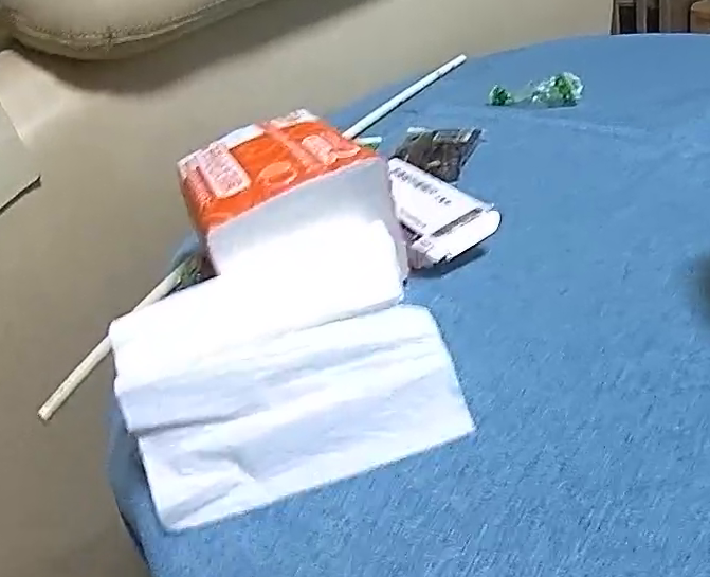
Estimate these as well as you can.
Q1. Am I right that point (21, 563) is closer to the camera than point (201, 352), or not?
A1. no

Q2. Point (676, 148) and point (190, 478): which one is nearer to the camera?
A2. point (190, 478)

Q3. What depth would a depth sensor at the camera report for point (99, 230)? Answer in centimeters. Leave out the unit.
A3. 47.9

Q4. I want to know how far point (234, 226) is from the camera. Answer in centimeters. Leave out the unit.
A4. 28.0

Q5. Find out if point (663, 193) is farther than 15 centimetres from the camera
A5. yes

